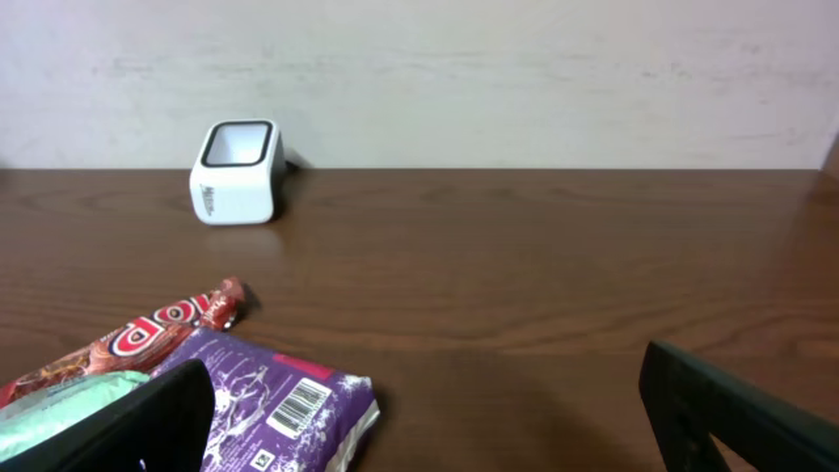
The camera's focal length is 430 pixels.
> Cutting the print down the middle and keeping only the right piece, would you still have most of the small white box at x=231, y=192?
No.
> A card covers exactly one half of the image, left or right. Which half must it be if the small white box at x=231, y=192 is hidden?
Left.
